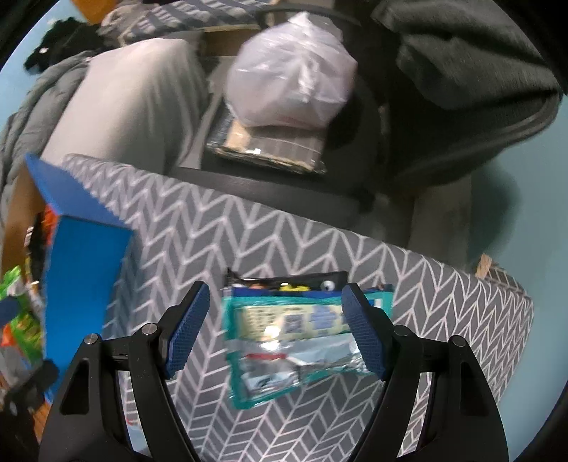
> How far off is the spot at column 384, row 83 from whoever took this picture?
Roughly 15.3 in.
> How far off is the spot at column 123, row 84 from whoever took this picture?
Roughly 22.3 in.
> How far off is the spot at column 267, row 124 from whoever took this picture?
Roughly 15.1 in.
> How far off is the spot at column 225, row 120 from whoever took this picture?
Roughly 16.9 in.
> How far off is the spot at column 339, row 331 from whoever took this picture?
Roughly 5.8 in.
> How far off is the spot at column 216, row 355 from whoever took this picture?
Roughly 7.6 in.
